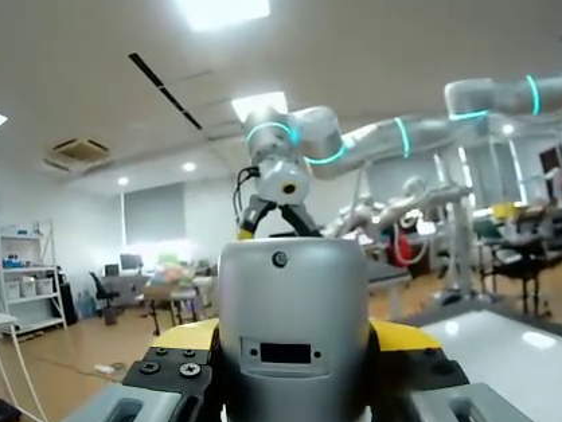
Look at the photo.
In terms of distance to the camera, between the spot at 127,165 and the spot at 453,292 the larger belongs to the spot at 127,165.
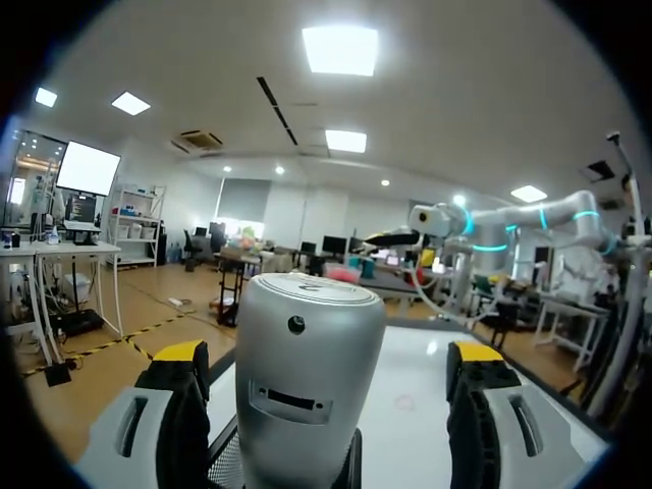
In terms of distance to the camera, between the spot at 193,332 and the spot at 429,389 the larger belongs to the spot at 193,332.
